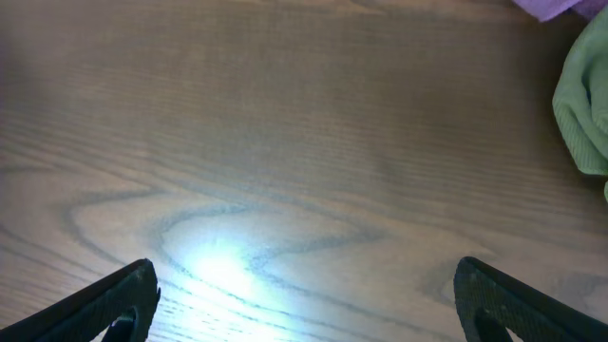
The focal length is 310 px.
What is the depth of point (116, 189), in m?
0.278
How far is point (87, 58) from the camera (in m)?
0.291
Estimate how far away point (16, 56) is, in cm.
30.2
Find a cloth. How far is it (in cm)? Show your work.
Pixel: (581, 91)
Edge pixels: (580, 36), (580, 169)
Size in the image = 169 - 36 = 133 px
Actual size ≈ 9.3 cm
Distance = focal length * actual size / size in the image = 310 * 9.3 / 133 = 21.7 cm
